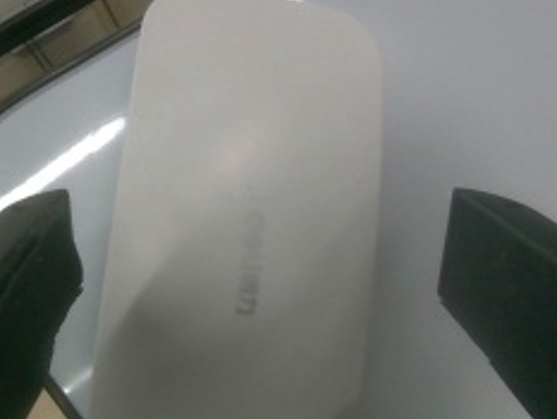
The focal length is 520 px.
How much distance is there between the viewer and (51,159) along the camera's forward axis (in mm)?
131

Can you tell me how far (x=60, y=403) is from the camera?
0.131 meters

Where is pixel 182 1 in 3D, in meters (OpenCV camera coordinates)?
(-0.024, -0.053, 0.128)

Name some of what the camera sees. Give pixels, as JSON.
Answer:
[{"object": "eraser", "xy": [252, 197]}]

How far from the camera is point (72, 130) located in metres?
0.133

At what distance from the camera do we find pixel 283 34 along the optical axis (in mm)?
134

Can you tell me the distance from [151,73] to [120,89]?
0.020 meters

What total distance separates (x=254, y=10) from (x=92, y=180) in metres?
0.062

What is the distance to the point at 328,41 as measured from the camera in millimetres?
137

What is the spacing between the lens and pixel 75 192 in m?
0.132

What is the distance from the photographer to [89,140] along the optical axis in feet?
0.440

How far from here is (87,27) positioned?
109.8 centimetres

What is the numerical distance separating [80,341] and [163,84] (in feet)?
0.226

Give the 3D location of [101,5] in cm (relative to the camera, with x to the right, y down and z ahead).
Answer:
(-38.8, -44.6, 107.9)
